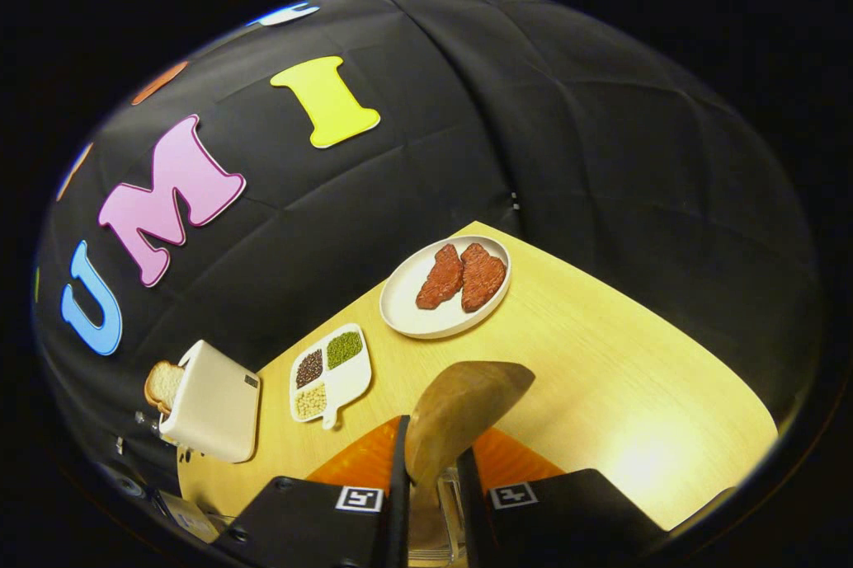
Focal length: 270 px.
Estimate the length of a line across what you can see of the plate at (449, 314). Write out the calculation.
Physical size ≈ 19.8 cm
Edges: (383, 319), (509, 256)
Size in pixels = √((509 - 383)² + (319 - 256)²) = 141 px
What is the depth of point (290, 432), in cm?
30.8
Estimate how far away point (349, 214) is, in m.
0.54
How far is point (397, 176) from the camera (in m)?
0.55
